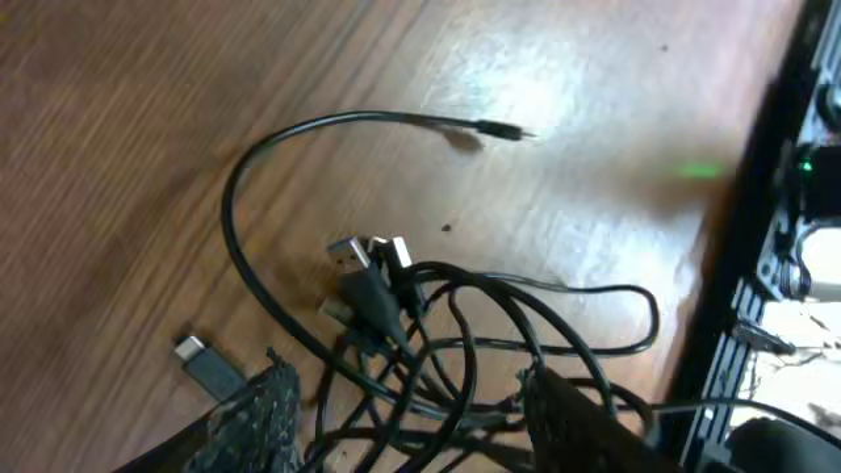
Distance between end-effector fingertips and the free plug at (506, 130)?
15.7 cm
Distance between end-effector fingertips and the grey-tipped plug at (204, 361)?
10.2 cm
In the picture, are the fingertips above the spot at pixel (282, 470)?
yes
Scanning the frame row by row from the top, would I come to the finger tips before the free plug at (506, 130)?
no
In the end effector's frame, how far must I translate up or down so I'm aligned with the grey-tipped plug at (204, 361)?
down: 3.9 cm
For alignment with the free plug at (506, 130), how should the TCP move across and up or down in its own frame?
right: 4.4 cm, up: 2.5 cm
